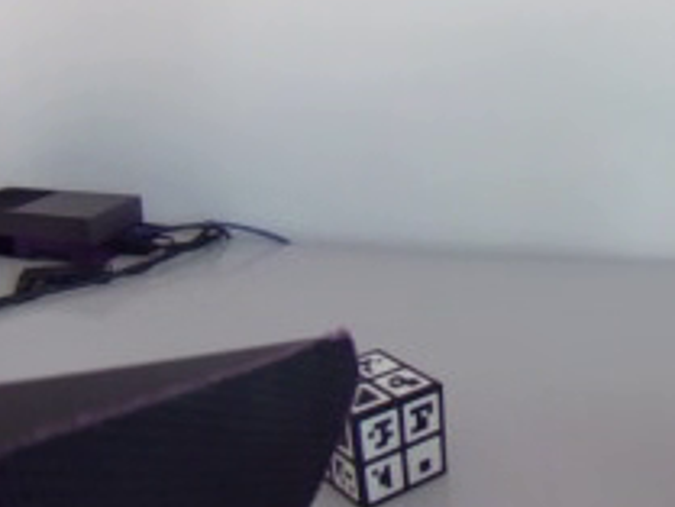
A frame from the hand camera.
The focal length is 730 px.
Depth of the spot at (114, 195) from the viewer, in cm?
About 89.3 centimetres.
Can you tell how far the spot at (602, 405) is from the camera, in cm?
About 47.0 centimetres.
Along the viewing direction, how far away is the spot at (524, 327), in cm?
About 60.5 centimetres.
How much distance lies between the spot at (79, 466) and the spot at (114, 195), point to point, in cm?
About 87.9 centimetres.
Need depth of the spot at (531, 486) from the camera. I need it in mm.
About 394 millimetres.
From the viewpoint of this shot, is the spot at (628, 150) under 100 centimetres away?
Yes.
